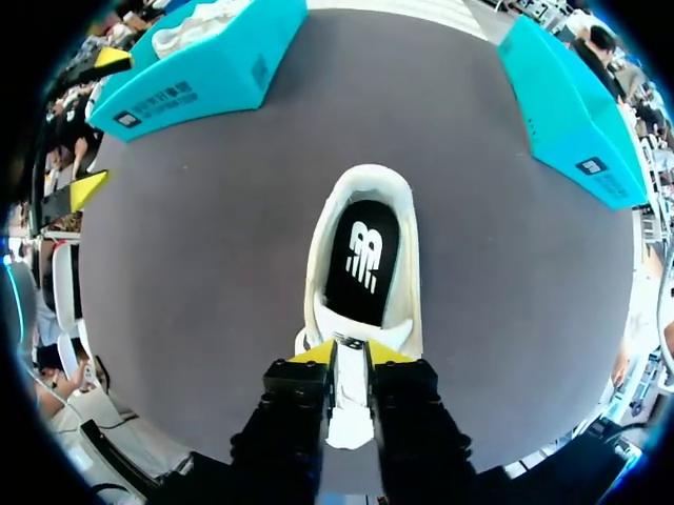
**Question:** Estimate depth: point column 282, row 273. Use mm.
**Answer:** Around 235 millimeters.

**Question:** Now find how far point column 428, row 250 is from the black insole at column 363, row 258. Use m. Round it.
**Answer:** Around 0.09 meters.

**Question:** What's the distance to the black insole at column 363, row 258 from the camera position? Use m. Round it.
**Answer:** Around 0.19 meters.

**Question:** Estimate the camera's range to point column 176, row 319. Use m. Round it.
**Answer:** Around 0.24 meters.

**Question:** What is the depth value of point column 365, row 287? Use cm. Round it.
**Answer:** Around 19 centimeters.

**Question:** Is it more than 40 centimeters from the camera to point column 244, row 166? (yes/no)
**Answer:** No.

